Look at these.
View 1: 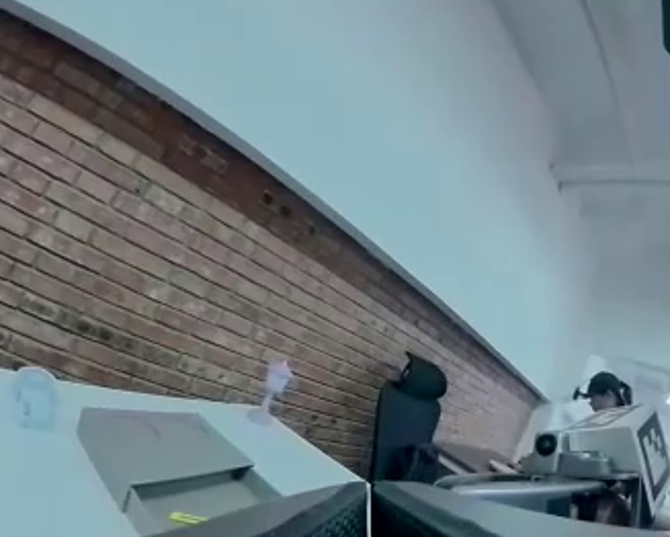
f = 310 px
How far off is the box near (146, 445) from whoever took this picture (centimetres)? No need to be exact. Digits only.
37

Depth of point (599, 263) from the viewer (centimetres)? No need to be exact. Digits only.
283

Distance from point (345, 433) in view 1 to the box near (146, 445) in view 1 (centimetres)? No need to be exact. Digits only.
105

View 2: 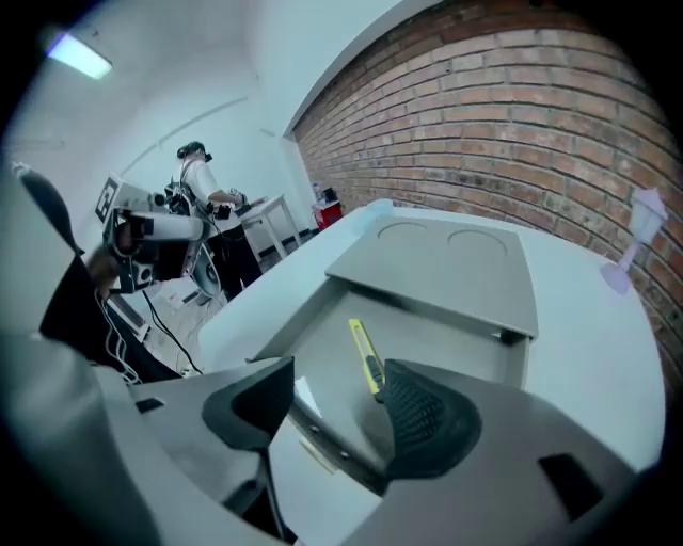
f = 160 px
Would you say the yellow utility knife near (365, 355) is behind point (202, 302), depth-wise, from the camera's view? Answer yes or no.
no

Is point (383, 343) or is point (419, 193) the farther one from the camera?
point (419, 193)

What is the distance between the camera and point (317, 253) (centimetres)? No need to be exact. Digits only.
36

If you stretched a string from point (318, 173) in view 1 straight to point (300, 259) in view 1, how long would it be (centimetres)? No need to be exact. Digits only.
30

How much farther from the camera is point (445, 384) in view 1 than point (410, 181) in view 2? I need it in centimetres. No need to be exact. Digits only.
62

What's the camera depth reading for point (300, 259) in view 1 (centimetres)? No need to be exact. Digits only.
109

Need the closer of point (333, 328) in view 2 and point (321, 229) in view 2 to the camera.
point (333, 328) in view 2

